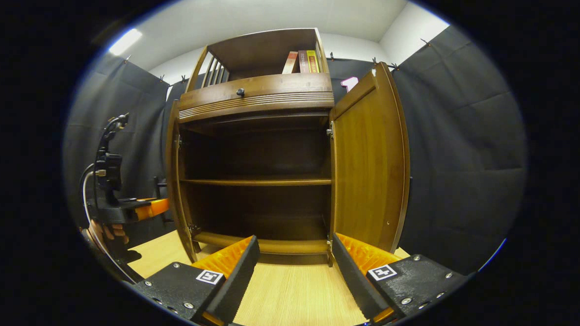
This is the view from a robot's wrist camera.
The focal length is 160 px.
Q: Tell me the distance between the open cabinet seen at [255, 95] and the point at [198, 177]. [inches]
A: 18.4 in.
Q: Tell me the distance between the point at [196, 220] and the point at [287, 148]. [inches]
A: 23.8 in.
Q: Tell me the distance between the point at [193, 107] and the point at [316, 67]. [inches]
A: 21.7 in.
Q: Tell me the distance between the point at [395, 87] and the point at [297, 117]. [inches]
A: 14.2 in.
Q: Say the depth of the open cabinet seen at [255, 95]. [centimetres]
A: 44.9 cm.
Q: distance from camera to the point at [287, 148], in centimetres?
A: 82.6 cm.
